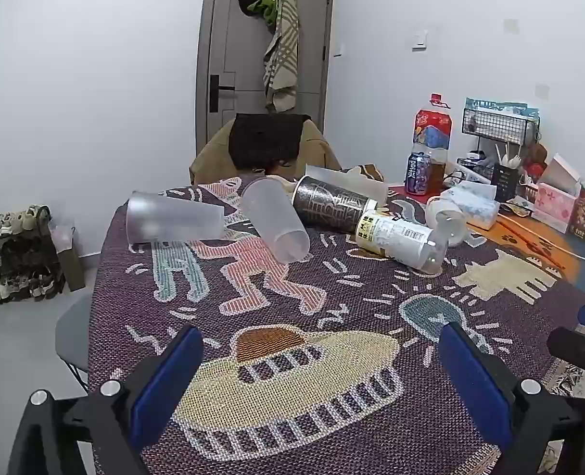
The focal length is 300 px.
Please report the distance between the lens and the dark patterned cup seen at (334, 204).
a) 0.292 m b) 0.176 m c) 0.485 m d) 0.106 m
c)
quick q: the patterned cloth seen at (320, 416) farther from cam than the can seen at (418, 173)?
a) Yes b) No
b)
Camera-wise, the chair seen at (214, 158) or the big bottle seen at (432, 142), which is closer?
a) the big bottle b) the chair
a)
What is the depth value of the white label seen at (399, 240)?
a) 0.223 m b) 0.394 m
b)
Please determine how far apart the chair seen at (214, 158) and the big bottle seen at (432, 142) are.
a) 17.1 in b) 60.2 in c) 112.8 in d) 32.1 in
d)
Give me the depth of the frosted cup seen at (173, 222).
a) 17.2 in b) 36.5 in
a)
